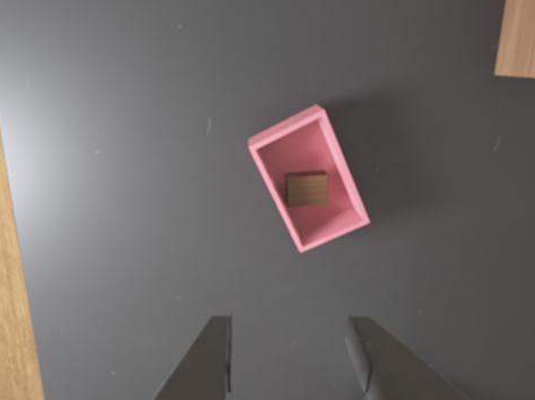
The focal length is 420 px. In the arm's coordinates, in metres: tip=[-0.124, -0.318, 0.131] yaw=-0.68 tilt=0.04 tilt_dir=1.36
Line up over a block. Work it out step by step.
Block: pixel (306, 188)
Going straight down, the gripper lands at: (267, 197)
Gap right in the image ≈ 0.029 m
Gap up in the image ≈ 0.014 m
Image right, in the arm's axes = (cos(yaw), sin(yaw)) = (cos(-0.68), sin(-0.68)) = (0.778, -0.629)
Image up, in the arm's axes = (-sin(yaw), cos(yaw)) = (0.629, 0.778)
Move = gap right × image right + gap up × image up = 0.029 × (0.778, -0.629) + 0.014 × (0.629, 0.778) = (0.031, -0.007) m
Target = tip + move = (-0.124, -0.318) + (0.031, -0.007) = (-0.093, -0.325) m
Distance to move = √(0.031² + (-0.007)²) = 0.032 m
Lined up before the move (within 0.02 m)? 0.032 ≥ 0.02, so no
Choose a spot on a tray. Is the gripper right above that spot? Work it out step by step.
Tray: pixel (307, 157)
Going straight down, the gripper lands at: (267, 197)
Gap right in the image ≈ 0.030 m
Gap up in the image ≈ 0.035 m
Image right, in the arm's axes = (cos(yaw), sin(yaw)) = (cos(-0.68), sin(-0.68)) = (0.778, -0.629)
Image up, in the arm's axes = (-sin(yaw), cos(yaw)) = (0.629, 0.778)
Move = gap right × image right + gap up × image up = 0.030 × (0.778, -0.629) + 0.035 × (0.629, 0.778) = (0.045, 0.008) m
Target = tip + move = (-0.124, -0.318) + (0.045, 0.008) = (-0.079, -0.310) m
Distance to move = √(0.045² + 0.008²) = 0.046 m
Lined up (within 0.02 m)? 0.046 ≥ 0.02, so no
